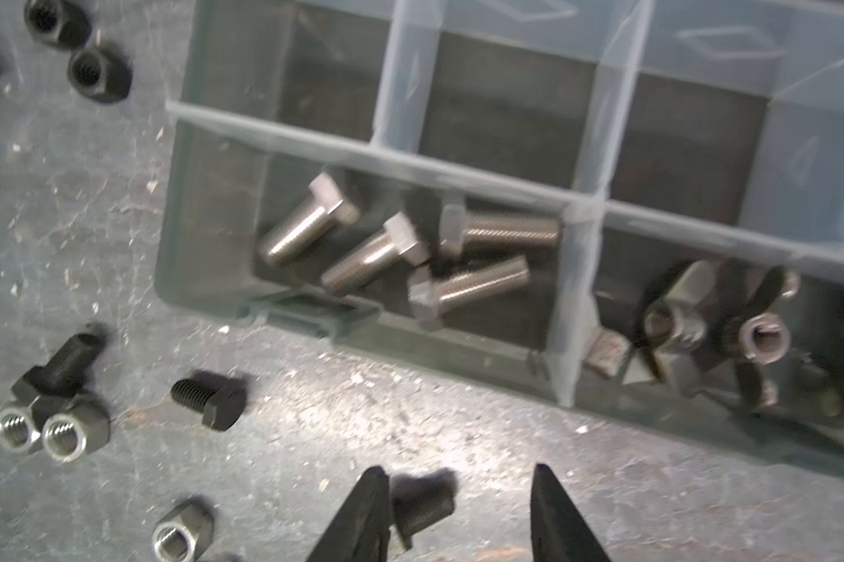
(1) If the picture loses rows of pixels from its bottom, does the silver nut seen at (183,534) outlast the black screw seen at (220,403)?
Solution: no
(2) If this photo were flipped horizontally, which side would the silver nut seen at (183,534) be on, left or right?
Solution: right
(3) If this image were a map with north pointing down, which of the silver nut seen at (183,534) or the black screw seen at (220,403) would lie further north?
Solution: the silver nut
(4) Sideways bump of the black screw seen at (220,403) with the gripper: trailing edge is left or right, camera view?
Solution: right
